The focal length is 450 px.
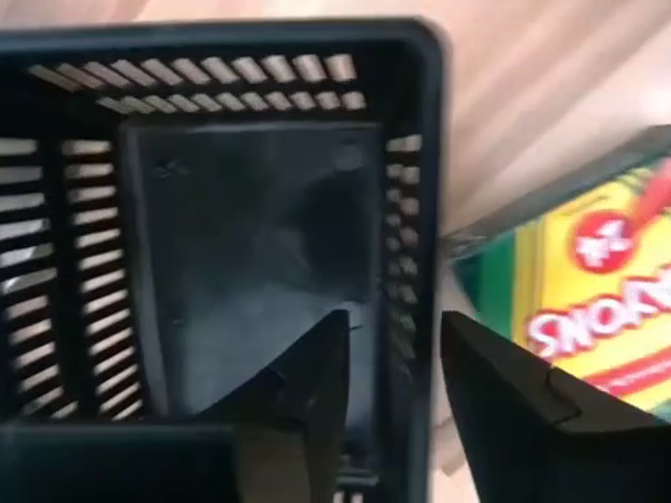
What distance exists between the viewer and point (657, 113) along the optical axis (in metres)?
0.126

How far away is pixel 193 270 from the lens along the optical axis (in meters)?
0.156

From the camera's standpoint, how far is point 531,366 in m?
0.073

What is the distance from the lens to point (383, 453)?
159 millimetres

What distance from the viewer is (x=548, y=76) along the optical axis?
0.129 metres

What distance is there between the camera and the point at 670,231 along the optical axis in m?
0.106

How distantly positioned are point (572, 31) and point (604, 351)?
0.090 m

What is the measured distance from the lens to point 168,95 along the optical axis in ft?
0.387

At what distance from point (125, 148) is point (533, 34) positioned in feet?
0.423

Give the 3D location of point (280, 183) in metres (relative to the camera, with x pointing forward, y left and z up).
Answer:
(0.145, 0.017, 0.021)

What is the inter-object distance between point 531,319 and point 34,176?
134 mm

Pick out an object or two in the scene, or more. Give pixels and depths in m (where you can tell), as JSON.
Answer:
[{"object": "side wall", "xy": [404, 280]}, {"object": "yellow-green crayon box", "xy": [645, 292], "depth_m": 0.110}, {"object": "small black mesh tray", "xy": [241, 239]}]

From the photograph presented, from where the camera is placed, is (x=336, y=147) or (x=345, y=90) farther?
(x=336, y=147)

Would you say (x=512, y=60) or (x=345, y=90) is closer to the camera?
(x=345, y=90)

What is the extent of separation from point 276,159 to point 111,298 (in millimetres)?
70

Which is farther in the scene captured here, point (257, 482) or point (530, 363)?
point (530, 363)

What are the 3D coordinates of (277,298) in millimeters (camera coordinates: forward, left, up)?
(154, 19, -16)

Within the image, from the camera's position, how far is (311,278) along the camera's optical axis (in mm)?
151
